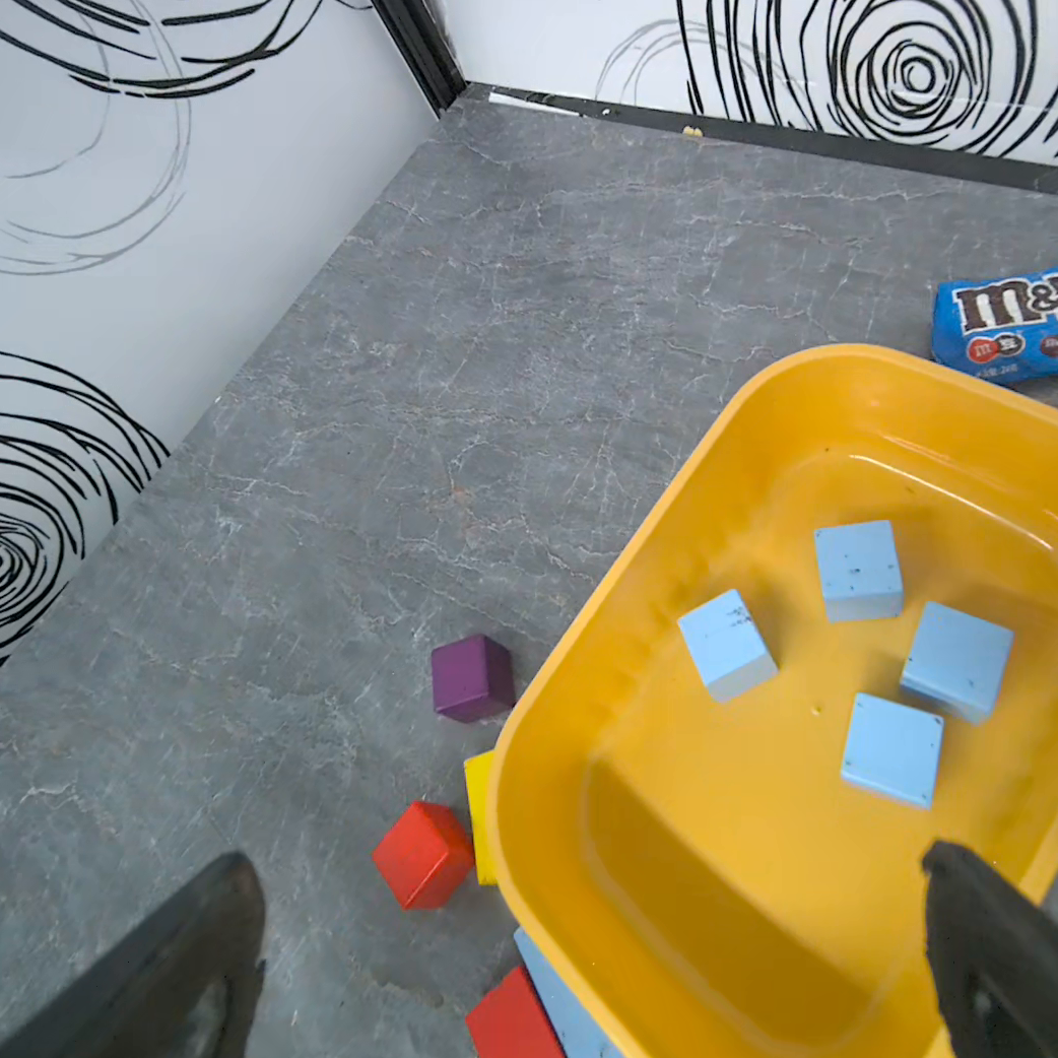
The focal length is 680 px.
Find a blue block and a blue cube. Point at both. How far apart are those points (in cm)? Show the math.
Blue block: pixel (891, 751), depth ≈ 24.3 cm
Blue cube: pixel (851, 548), depth ≈ 27.8 cm
Difference in the image plane ≈ 6.5 cm
Depth difference = 27.8 - 24.3 = 3.5 cm
Straight-line distance = √(difference in the image plane² + depth difference²) = √(6.5² + 3.5²) = 7.4 cm
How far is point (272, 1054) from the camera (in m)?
0.306
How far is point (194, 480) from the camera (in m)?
0.504
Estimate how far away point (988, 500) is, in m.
0.289
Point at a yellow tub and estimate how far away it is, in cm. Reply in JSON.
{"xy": [709, 882], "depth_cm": 27.2}
